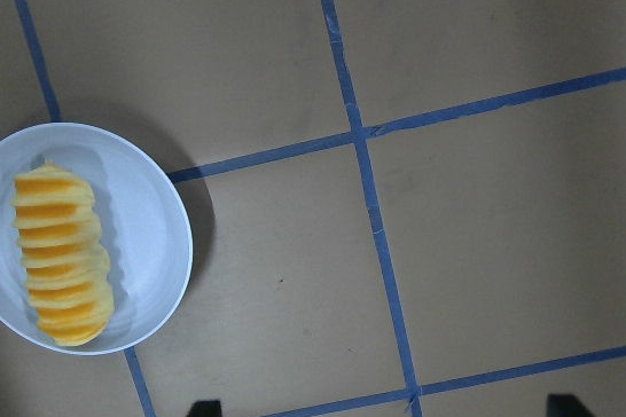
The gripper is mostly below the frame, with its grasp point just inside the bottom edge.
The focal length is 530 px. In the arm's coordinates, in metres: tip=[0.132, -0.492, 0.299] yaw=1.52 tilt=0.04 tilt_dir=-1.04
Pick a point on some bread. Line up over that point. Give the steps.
Bread: pixel (65, 260)
Going straight down, the gripper lands at: (368, 237)
Gap right in the picture ≈ -0.244 m
Gap up in the picture ≈ -0.007 m
Picture right, in the arm's axes = (cos(yaw), sin(yaw)) = (cos(1.52), sin(1.52)) = (0.051, 0.999)
Picture up, in the arm's axes = (-sin(yaw), cos(yaw)) = (-0.999, 0.051)
Move = gap right × picture right + gap up × picture up = -0.244 × (0.051, 0.999) + (-0.007) × (-0.999, 0.051) = (-0.005, -0.244) m
Goal = tip + move = (0.132, -0.492) + (-0.005, -0.244) = (0.127, -0.736) m
Distance to move = √((-0.005)² + (-0.244)²) = 0.244 m
Lined up to begin with (within 0.02 m)? 0.244 ≥ 0.02, so no
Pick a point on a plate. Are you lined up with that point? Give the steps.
Plate: pixel (139, 206)
Going straight down, the gripper lands at: (368, 237)
Gap right in the picture ≈ -0.197 m
Gap up in the picture ≈ 0.031 m
Picture right, in the arm's axes = (cos(yaw), sin(yaw)) = (cos(1.52), sin(1.52)) = (0.051, 0.999)
Picture up, in the arm's axes = (-sin(yaw), cos(yaw)) = (-0.999, 0.051)
Move = gap right × picture right + gap up × picture up = -0.197 × (0.051, 0.999) + 0.031 × (-0.999, 0.051) = (-0.041, -0.195) m
Goal = tip + move = (0.132, -0.492) + (-0.041, -0.195) = (0.091, -0.687) m
Distance to move = √((-0.041)² + (-0.195)²) = 0.199 m
Lined up (within 0.02 m)? 0.199 ≥ 0.02, so no
